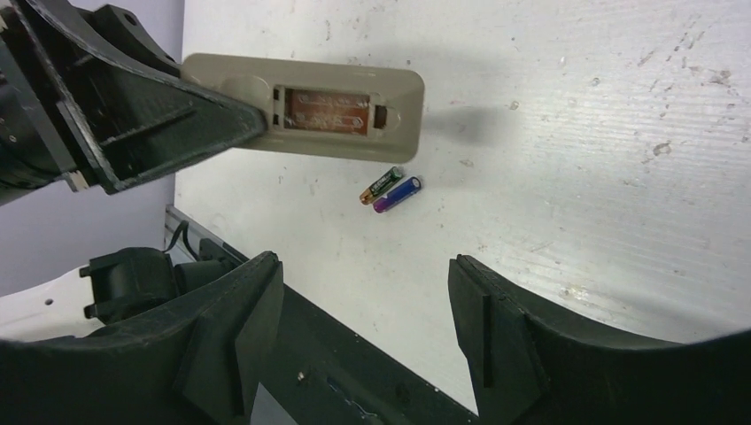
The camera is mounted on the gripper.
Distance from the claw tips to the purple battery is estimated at 132 millimeters.
